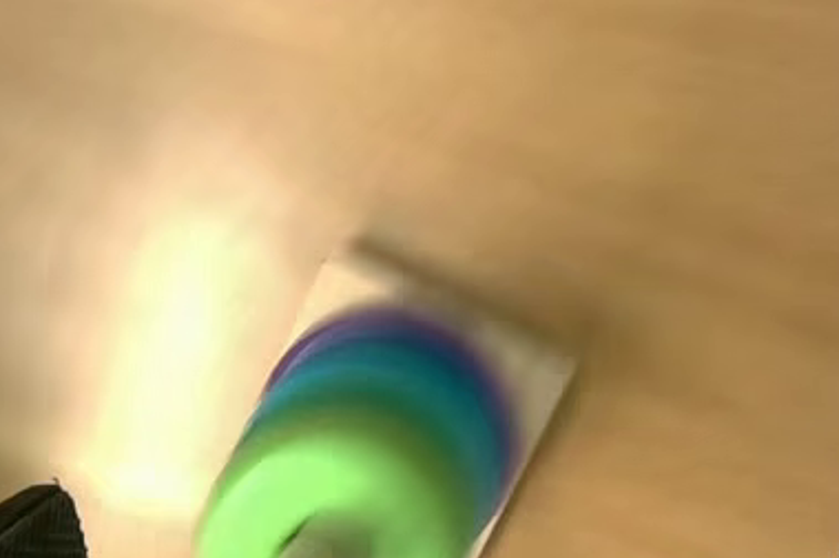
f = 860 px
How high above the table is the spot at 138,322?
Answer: 0.0 cm
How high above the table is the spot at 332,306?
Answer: 1.9 cm
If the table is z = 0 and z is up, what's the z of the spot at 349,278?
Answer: 1.9 cm
